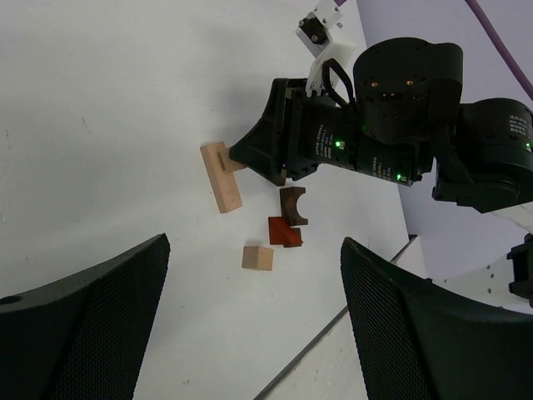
### Quick one: is the tan cube seen at (258, 257) under 1.7 cm wide?
A: Yes
B: No
B: No

### How far is the tan cube seen at (258, 257) from me, looking through this camera?
A: 169.3 cm
B: 85.1 cm
C: 42.8 cm
C: 42.8 cm

